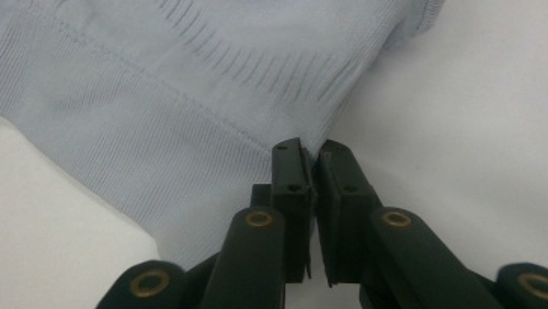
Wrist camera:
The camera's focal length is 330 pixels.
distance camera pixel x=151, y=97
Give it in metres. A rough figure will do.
0.14 m.
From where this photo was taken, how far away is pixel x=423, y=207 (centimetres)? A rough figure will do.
13 cm.
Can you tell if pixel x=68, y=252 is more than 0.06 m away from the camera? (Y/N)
Y.
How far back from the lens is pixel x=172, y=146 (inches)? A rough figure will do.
5 in.
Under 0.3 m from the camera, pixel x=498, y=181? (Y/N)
Y.
